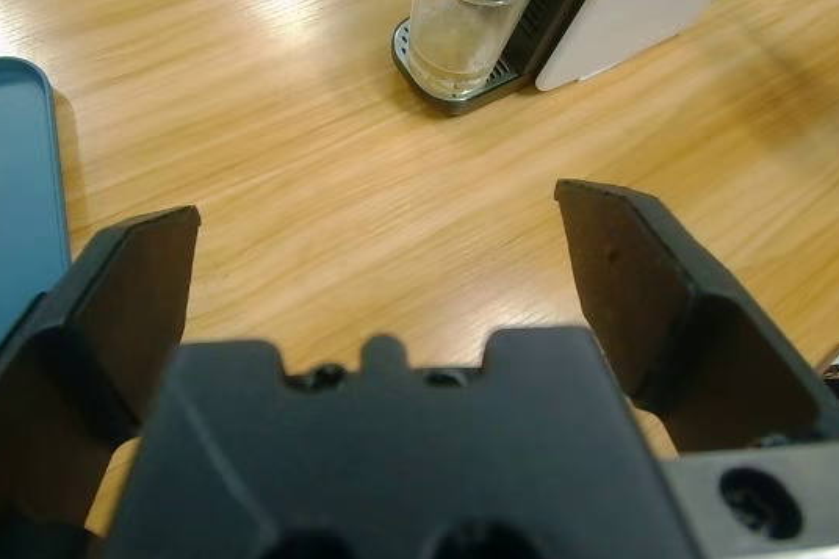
Operator: how wide would u say the coffee is
In centimeters, please. Round it. Leave out the unit.
Robot: 5
